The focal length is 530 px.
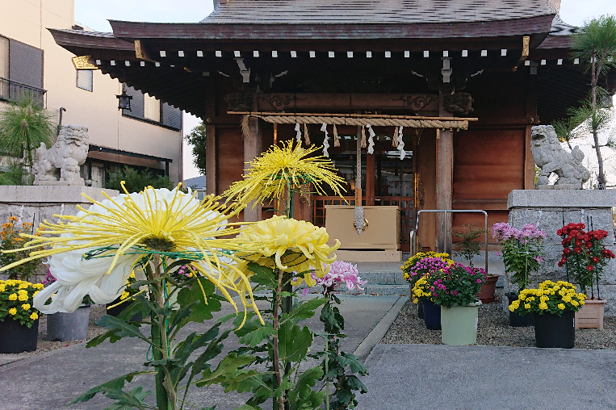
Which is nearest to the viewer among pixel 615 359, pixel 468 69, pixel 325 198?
pixel 615 359

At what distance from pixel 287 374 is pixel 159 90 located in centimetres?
1146

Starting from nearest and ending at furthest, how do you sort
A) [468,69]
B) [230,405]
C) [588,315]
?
[230,405], [588,315], [468,69]

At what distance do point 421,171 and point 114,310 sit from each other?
7.52 metres

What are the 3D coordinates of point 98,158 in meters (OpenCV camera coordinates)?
(-7.86, -1.74, 19.98)

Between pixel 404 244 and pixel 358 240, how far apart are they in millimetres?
1825

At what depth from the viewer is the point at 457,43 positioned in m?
8.91

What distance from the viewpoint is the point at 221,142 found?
12.2m

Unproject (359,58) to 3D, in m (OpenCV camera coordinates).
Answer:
(0.94, -2.66, 9.67)

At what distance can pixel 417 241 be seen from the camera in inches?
468

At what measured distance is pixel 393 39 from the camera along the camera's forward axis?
29.4ft

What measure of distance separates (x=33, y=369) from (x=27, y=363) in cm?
25

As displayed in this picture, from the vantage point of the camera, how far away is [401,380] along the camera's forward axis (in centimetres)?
424

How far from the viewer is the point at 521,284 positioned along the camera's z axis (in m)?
6.69

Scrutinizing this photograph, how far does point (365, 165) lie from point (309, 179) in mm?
10513

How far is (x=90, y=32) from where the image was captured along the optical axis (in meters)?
10.4

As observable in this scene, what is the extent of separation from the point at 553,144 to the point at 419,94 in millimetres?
3531

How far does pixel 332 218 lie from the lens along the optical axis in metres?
10.8

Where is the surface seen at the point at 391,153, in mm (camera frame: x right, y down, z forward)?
(1937, -1182, 12274)

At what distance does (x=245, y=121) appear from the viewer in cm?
1021

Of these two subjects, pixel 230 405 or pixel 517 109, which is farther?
pixel 517 109

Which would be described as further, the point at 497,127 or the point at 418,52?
the point at 497,127

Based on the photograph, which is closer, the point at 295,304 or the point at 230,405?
the point at 295,304
